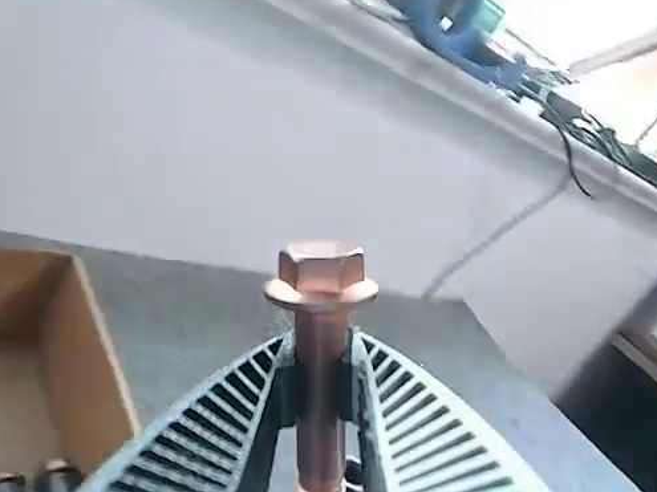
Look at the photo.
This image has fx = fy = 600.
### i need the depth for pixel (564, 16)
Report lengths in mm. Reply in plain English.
In this image, the depth of pixel (564, 16) is roughly 980mm.

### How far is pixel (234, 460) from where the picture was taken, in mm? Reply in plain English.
Pixel (234, 460) appears at a camera distance of 92mm.

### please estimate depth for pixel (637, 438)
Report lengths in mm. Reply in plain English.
The distance from the camera to pixel (637, 438) is 1339mm.

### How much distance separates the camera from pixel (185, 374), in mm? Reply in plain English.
The camera sees pixel (185, 374) at a depth of 401mm.

